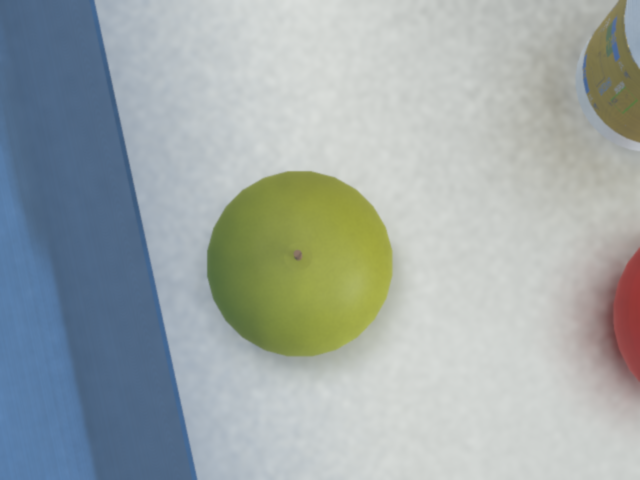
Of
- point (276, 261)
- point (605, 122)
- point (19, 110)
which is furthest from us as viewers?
point (19, 110)

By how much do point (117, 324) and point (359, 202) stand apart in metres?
0.23

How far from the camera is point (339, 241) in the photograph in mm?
456

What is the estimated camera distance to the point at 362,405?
506 millimetres

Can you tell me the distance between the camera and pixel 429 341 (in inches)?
20.00

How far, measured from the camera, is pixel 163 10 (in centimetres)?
52.0

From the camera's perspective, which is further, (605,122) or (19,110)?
(19,110)

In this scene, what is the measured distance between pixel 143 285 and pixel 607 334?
1.213 feet

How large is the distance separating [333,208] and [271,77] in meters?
0.08

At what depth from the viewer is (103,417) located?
57.0 cm

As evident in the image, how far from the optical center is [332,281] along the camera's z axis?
1.492ft

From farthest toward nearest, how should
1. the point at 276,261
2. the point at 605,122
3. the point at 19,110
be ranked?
the point at 19,110 > the point at 605,122 > the point at 276,261

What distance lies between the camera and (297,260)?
17.85 inches

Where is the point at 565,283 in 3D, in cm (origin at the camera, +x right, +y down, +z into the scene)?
(8.7, 1.5, 51.0)

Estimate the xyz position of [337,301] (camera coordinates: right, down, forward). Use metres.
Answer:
(0.006, 0.019, 0.457)

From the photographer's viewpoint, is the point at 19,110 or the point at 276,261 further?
the point at 19,110

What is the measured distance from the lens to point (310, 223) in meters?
0.46

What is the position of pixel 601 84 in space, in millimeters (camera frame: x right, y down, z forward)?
(93, -51, 477)

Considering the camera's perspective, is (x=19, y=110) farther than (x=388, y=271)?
Yes

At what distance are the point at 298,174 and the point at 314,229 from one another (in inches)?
1.01

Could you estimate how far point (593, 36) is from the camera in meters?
0.49

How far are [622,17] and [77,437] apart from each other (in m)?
0.23

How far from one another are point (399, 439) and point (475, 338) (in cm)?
4.4
